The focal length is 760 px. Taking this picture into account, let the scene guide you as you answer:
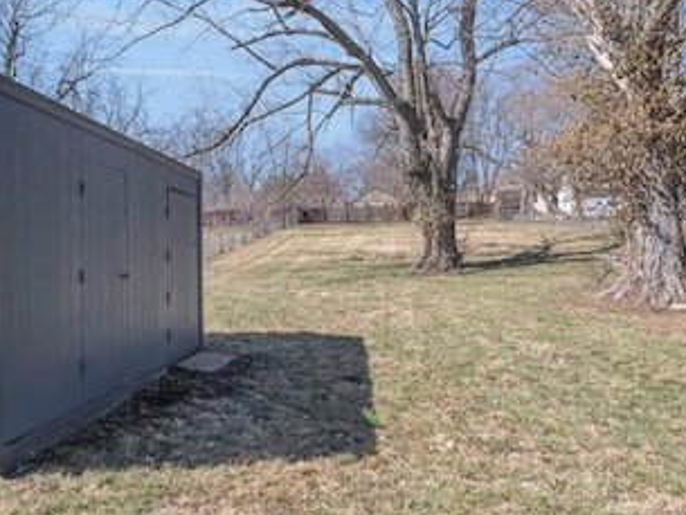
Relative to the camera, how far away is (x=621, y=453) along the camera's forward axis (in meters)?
4.79

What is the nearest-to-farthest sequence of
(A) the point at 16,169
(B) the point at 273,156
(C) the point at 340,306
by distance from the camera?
1. (A) the point at 16,169
2. (C) the point at 340,306
3. (B) the point at 273,156

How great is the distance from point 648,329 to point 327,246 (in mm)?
18198

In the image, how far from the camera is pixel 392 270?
56.8 feet

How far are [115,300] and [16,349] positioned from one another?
159 cm

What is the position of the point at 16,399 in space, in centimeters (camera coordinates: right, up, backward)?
(-177, -78, -391)

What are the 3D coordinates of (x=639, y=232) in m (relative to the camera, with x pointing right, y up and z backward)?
(3.77, 0.31, -10.68)

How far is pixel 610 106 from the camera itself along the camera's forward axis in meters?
9.93

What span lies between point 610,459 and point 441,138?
1218 centimetres

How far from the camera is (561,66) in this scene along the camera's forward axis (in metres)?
10.7

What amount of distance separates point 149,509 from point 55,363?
1.33 metres

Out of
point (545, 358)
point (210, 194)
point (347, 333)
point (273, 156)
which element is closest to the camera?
point (545, 358)

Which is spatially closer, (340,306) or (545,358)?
(545,358)

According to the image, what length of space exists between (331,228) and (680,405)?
33.4m

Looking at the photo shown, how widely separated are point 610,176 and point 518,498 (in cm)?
724

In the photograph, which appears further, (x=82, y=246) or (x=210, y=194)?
(x=210, y=194)

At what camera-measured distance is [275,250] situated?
25.7 meters

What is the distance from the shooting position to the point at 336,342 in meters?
8.64

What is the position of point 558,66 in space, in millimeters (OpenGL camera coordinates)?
(2786, 2528, -10739)

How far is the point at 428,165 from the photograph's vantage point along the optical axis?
1609cm

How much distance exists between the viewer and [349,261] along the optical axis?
20.1 m

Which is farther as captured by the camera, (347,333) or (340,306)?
(340,306)

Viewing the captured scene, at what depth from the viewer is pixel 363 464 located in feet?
14.4
